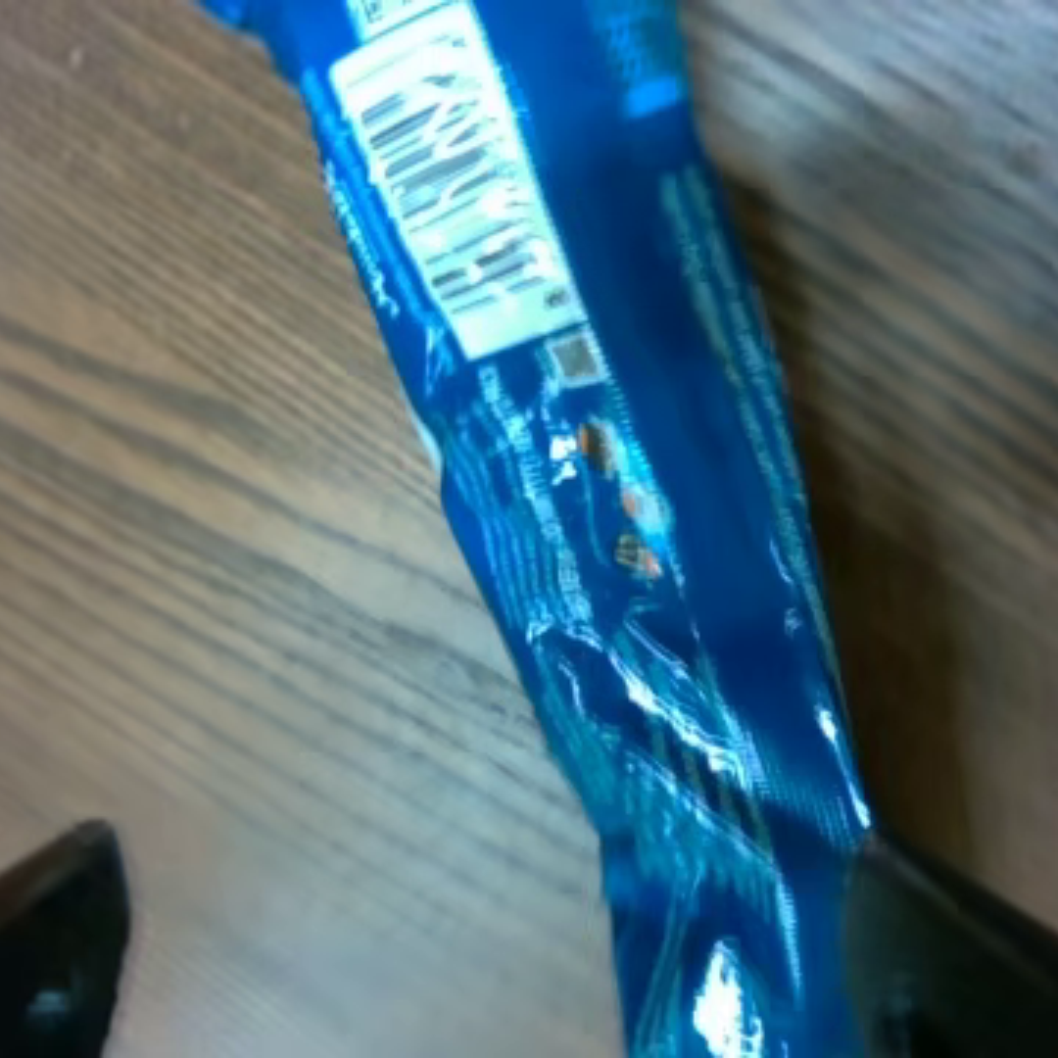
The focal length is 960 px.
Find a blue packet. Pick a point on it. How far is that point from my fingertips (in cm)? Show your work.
Where the fingertips would meet: at (476, 874), depth ≈ 9.5 cm
Blue packet: at (518, 166), depth ≈ 10.4 cm
Forward = object depth − fingertip depth = 10.4 − 9.5 = 0.9 cm
Right of the fingertips ≈ 0.5 cm
Down from the fingertips ≈ -7.4 cm
Distance = √(forward² + right² + down²) = √(0.9² + 0.5² + (-7.4)²) = 7.5 cm
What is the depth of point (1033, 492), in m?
0.13
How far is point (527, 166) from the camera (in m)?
0.10
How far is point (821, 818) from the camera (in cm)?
11.9
